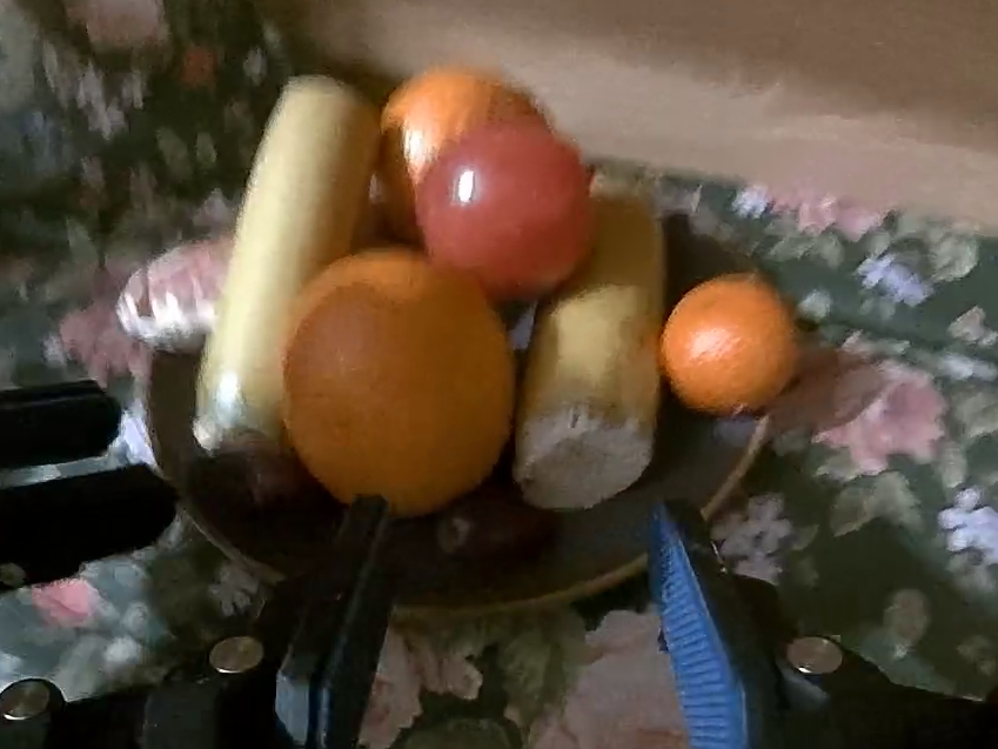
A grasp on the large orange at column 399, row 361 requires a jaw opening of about 53 mm.
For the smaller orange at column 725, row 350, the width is 36 mm.
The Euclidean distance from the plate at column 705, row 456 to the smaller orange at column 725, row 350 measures 28 mm.
